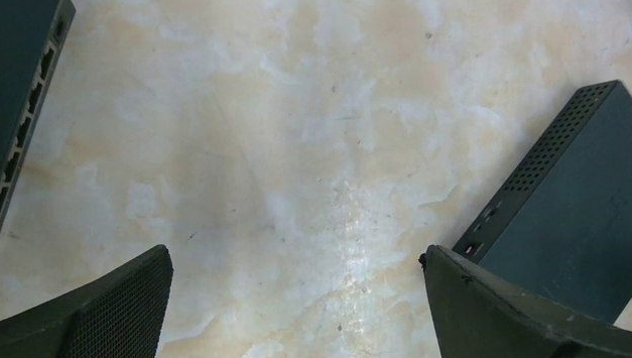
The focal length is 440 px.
From where the picture was taken, the spot at (133, 24) is about nineteen centimetres away.
The z-distance from the camera to the spot at (310, 348) is twenty-two centimetres.
Straight-line distance, the spot at (481, 341) to the spot at (310, 348): thirteen centimetres.
The spot at (18, 339) lies at roughly seven centimetres from the camera.
Between the spot at (481, 341) and the spot at (208, 155), the one lying at greater depth is the spot at (208, 155).
The spot at (201, 212) and the spot at (208, 155) sit about three centimetres from each other.
Depth comparison of the spot at (554, 208) and the spot at (201, 212): the farther is the spot at (554, 208).
